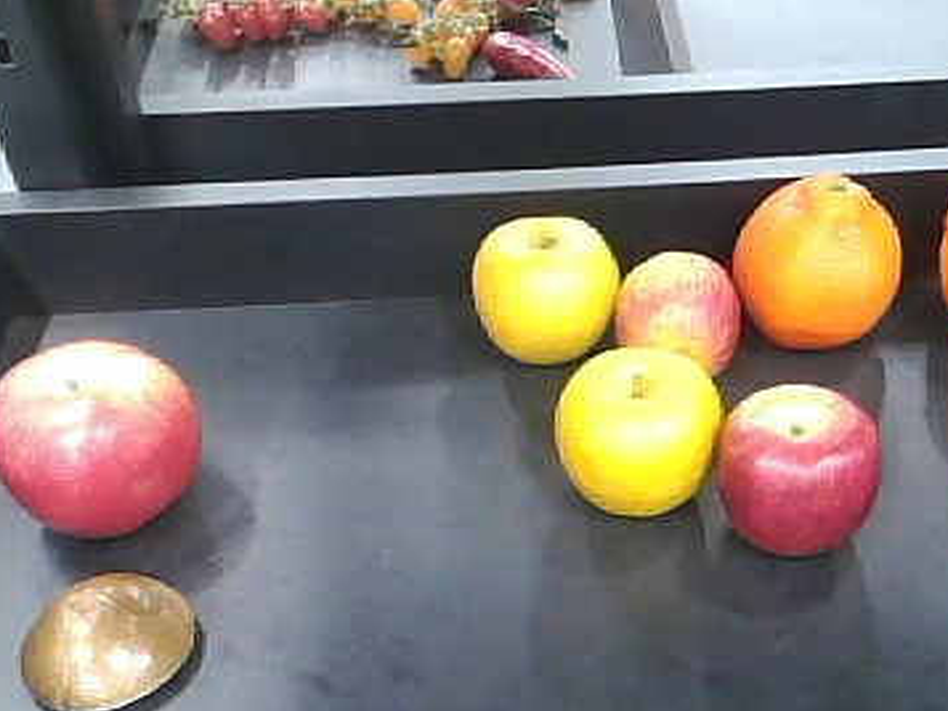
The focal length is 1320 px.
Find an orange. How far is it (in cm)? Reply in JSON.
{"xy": [816, 261], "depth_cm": 69.4}
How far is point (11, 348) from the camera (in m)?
0.73
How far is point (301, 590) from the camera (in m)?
0.61
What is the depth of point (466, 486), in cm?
66.5
